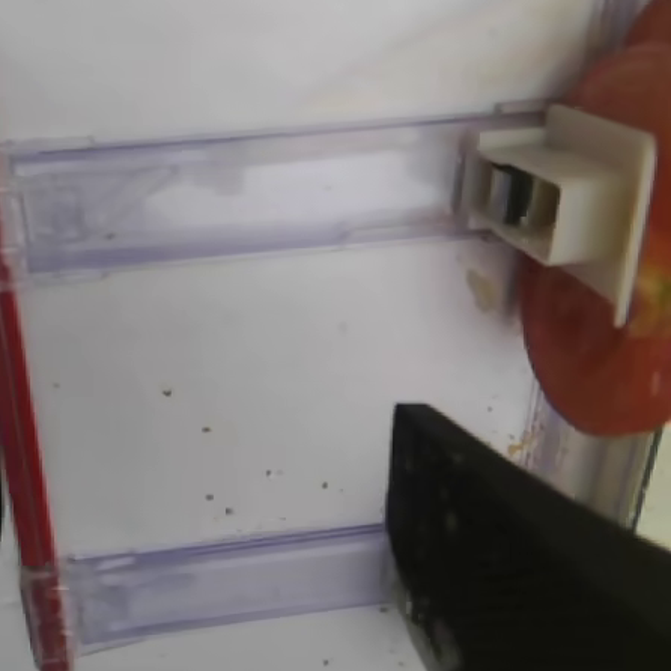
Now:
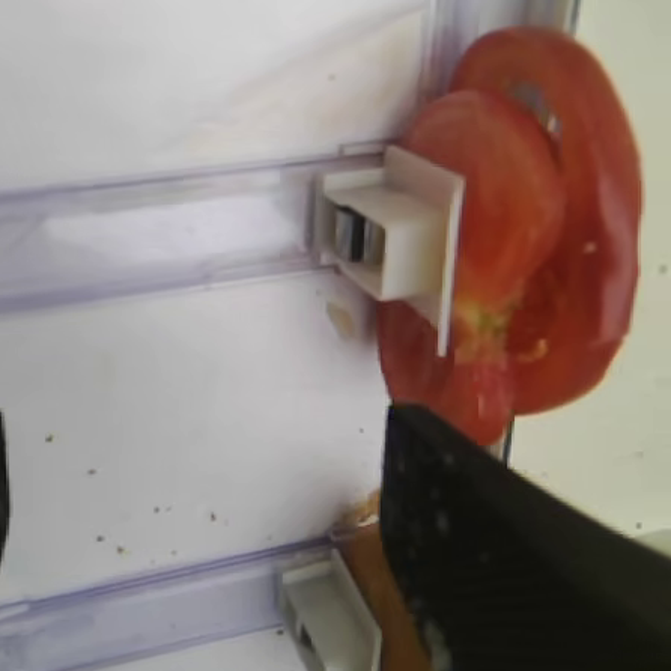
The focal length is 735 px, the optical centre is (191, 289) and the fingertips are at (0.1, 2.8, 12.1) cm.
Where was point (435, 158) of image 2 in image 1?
[612, 115]
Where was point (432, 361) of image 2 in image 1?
[595, 335]
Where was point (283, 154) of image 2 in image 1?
[433, 111]
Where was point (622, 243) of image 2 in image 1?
out of view
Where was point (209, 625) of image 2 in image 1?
[313, 595]
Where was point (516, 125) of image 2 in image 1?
out of view
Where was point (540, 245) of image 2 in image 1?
out of view
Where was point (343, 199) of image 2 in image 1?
[503, 157]
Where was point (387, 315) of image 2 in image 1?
[537, 286]
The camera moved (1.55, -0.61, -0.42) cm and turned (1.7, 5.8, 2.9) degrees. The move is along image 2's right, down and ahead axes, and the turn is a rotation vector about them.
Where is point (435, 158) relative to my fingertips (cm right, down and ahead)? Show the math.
Match in image 1: (612, 115)
Lens distortion: small
Corrected for the turn = (612, 115) rotated by (-1.7, -5.8, -2.9) degrees = (508, 128)
Shift in x = 508 − 435 = 73 px
Pixels from centre = 508 − 191 = 317 px
Depth = (focal length × move right − pixels from centre × move ahead) / shift = (735 × 1.55 − 317 × (-0.42)) / 73 = (1139.25 − (-133.14)) / 73 = 1272.39 / 73 = 17.4 cm
Right of the camera = (x − centre x) × depth / focal length = (435 − 191) × 17.4 / 735 = 5.8 cm
Down from the camera = (y − centre y) × depth / focal length = (158 − 289) × 17.4 / 735 = -3.1 cm
From the fingertips = (right, down, depth) − fingertips = (5.8, -3.1, 17.4) − (0.1, 2.8, 12.1) = (5.7, -5.9, 5.3) cm
Between the fingers? no
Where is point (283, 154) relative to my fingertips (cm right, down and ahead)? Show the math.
Match in image 1: (433, 111)
Lens distortion: small
Corrected for the turn = (433, 111) rotated by (-1.7, -5.8, -2.9) degrees = (343, 129)
Shift in x = 343 − 283 = 60 px
Pixels from centre = 343 − 191 = 152 px
Depth = (focal length × move right − pixels from centre × move ahead) / shift = (735 × 1.55 − 152 × (-0.42)) / 60 = (1139.25 − (-63.84)) / 60 = 1203.09 / 60 = 20.1 cm
Right of the camera = (x − centre x) × depth / focal length = (283 − 191) × 20.1 / 735 = 2.5 cm
Down from the camera = (y − centre y) × depth / focal length = (154 − 289) × 20.1 / 735 = -3.7 cm
From the fingertips = (right, down, depth) − fingertips = (2.5, -3.7, 20.1) − (0.1, 2.8, 12.1) = (2.4, -6.5, 8.0) cm
Between the fingers? no
